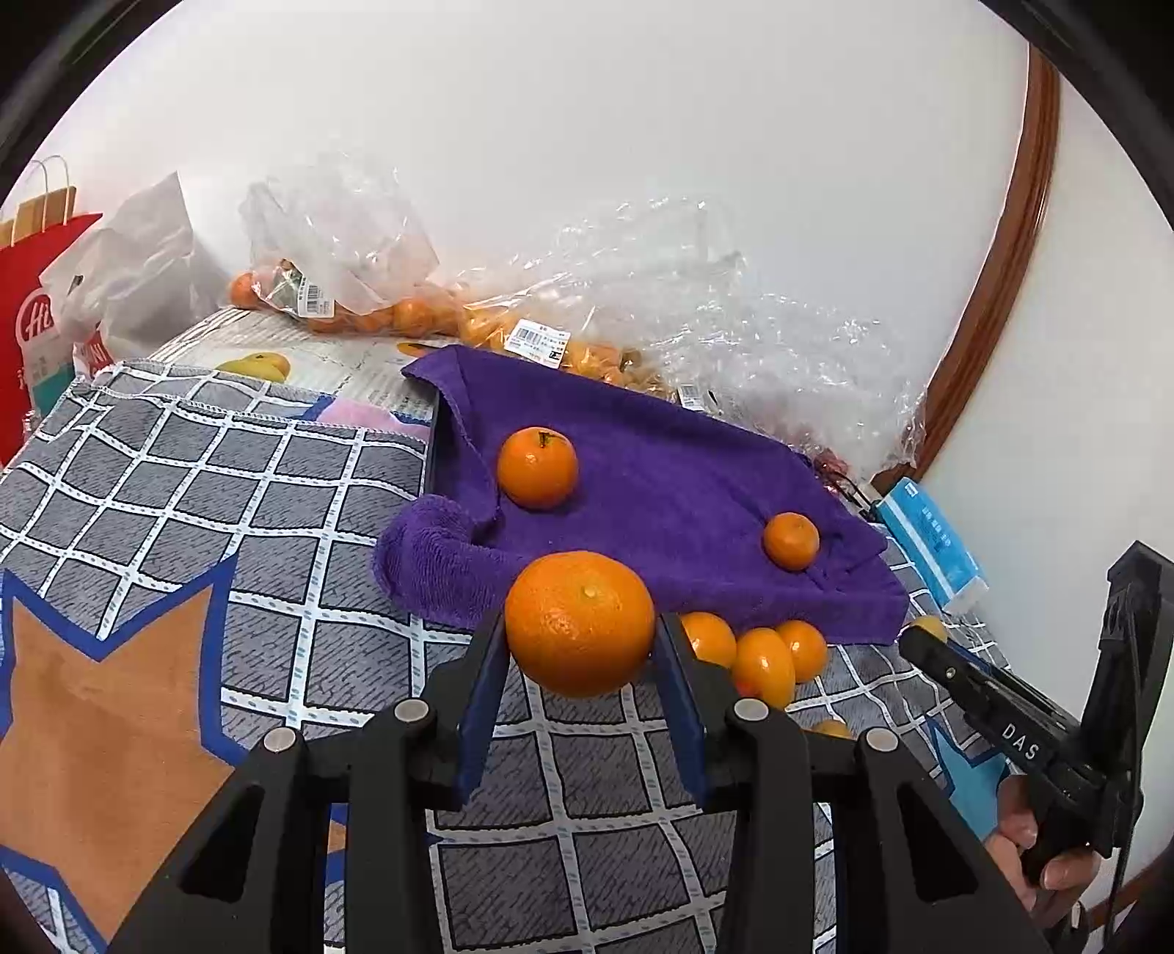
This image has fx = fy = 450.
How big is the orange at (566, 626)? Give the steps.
Real span ≈ 3.8 cm
Opposite edges: (507, 637), (655, 610)
Apparent span = √((655 - 507)² + (637 - 610)²) = 150 px
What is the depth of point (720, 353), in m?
0.41
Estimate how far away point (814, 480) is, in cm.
37.4
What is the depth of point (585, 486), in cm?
27.5
